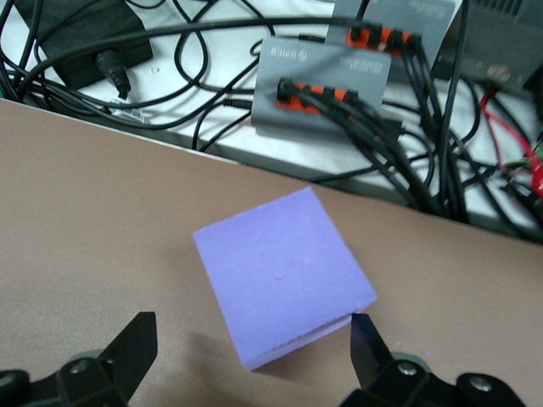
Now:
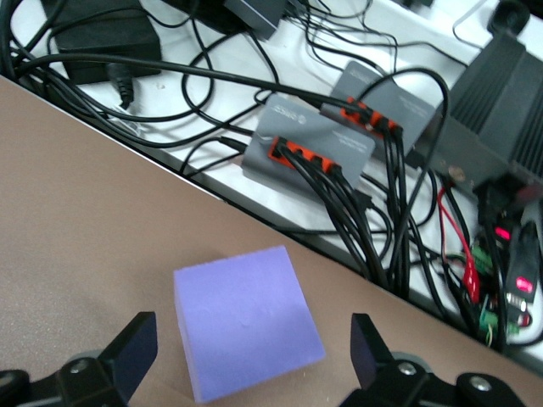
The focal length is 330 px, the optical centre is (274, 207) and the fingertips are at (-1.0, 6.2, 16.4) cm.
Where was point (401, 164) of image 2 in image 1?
[429, 78]
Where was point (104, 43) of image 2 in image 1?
[88, 39]
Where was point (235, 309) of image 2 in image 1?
[264, 261]
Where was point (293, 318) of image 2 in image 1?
[333, 262]
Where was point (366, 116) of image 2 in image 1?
[375, 32]
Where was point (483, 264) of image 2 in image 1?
out of view
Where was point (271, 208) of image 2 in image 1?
[294, 161]
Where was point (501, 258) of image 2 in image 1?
out of view
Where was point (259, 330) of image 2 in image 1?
[295, 281]
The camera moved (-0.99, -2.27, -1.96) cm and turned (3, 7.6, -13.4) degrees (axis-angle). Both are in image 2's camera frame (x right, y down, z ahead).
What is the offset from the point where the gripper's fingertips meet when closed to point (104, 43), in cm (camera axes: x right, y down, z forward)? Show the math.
Match in image 1: (88, 39)
Lens distortion: small
With the camera's turn undone = (88, 39) rotated by (-3, -7.6, 13.4) degrees = (79, 3)
Shift in y = 3 − 43 = -40 px
Pixels from centre = 3 − 207 = -204 px
Depth = (focal length × move down − pixels from centre × move ahead) ÷ shift = (330 × (-2.27) − (-204) × (-1.96)) ÷ (-40) = (-749.1 − 399.84) ÷ (-40) = -1148.94 ÷ (-40) = 28.7 cm
Right of the camera ≈ -14.9 cm
Down from the camera ≈ -14.4 cm
Offset = (right, down, depth) − fingertips = (-14.9, -14.4, 28.7) − (-1.0, 6.2, 16.4) = (-13.9, -20.6, 12.3) cm
If I closed now, would that point be between the fingertips? no
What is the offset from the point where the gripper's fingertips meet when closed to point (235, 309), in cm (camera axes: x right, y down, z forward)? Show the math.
Match in image 1: (264, 261)
Lens distortion: small
With the camera's turn undone = (264, 261) rotated by (-3, -7.6, 13.4) degrees = (205, 271)
Shift in y = 271 − 309 = -38 px
Pixels from centre = 271 − 207 = 64 px
Depth = (focal length × move down − pixels from centre × move ahead) ÷ shift = (330 × (-2.27) − 64 × (-1.96)) ÷ (-38) = (-749.1 − (-125.44)) ÷ (-38) = -623.66 ÷ (-38) = 16.4 cm
Right of the camera = (x − centre x) × depth ÷ focal length = (235 − 274) × 16.4 ÷ 330 = -1.9 cm
Down from the camera = (y − centre y) × depth ÷ focal length = (309 − 207) × 16.4 ÷ 330 = 5.1 cm
Offset = (right, down, depth) − fingertips = (-1.9, 5.1, 16.4) − (-1.0, 6.2, 16.4) = (-0.9, -1.1, 0.0) cm
If I closed now, would that point be between the fingertips? maybe
